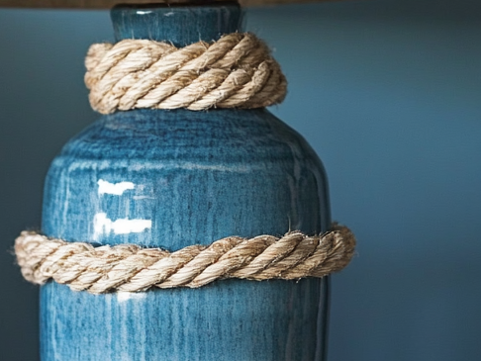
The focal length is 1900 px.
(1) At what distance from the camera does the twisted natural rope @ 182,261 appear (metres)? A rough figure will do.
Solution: Approx. 1.2 meters
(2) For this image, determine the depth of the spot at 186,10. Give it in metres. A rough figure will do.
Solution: Approx. 1.3 meters
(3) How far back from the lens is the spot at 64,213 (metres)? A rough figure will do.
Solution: Approx. 1.3 meters
